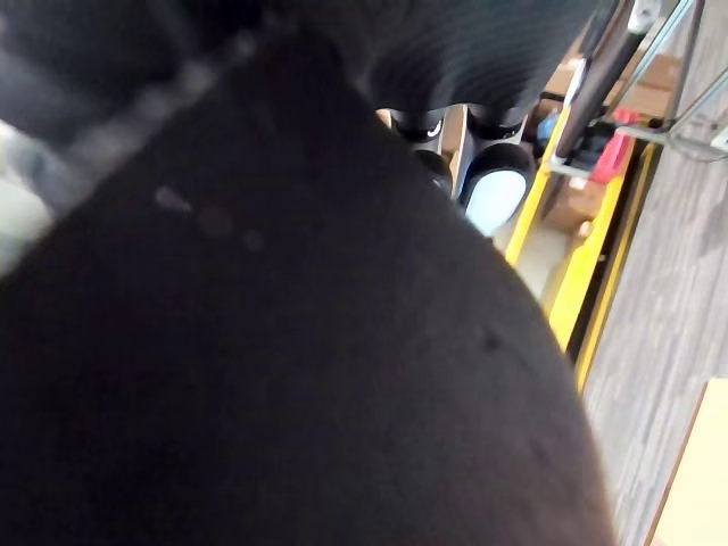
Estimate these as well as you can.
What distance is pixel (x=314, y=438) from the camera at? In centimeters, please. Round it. 3 cm.
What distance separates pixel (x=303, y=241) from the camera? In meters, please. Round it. 0.04 m.
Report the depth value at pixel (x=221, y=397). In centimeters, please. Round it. 3 cm.
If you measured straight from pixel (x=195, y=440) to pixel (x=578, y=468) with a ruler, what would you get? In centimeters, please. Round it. 4 cm.
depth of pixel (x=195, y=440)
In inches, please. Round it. 1 in.
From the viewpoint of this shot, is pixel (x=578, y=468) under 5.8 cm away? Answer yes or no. Yes.
